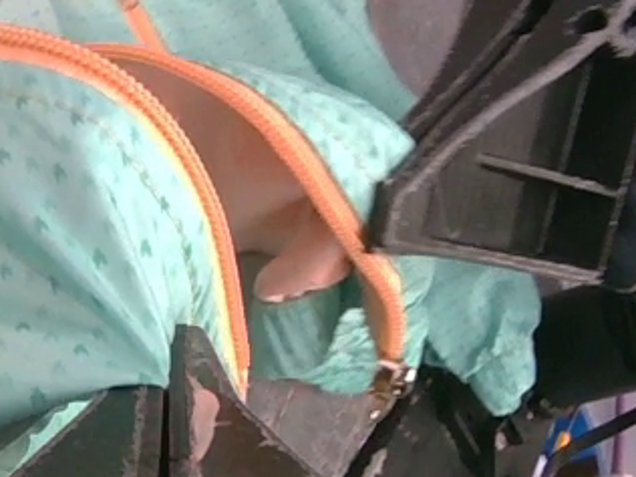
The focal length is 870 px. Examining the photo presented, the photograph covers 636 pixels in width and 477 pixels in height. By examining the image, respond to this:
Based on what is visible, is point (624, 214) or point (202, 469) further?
point (624, 214)

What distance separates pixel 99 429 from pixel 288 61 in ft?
1.156

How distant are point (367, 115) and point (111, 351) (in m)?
0.093

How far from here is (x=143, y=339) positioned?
12.3 cm

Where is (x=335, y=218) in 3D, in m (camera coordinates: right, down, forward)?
(0.003, -0.004, 0.187)

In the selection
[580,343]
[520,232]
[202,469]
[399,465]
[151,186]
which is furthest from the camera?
[580,343]

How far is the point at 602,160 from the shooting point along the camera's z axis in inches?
9.50

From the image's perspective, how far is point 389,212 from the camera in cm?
19.0

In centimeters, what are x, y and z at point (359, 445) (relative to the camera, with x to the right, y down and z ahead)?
(1.6, 8.9, 38.2)

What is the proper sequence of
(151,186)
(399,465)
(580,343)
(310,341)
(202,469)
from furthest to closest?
(580,343) → (399,465) → (310,341) → (151,186) → (202,469)

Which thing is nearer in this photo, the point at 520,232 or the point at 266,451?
the point at 266,451

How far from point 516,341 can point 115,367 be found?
12.95 inches

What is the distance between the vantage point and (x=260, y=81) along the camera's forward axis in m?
0.185

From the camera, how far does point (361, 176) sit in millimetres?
190

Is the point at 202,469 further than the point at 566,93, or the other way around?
the point at 566,93

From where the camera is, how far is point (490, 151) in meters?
0.216

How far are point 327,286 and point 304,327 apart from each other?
0.049 ft

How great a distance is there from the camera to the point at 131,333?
0.122 metres

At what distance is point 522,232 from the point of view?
23.6 centimetres

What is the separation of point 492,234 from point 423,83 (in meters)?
0.366

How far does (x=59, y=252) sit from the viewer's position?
0.122 m

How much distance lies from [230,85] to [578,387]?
0.354m

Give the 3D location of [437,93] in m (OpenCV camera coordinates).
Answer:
(0.028, -0.035, 0.218)
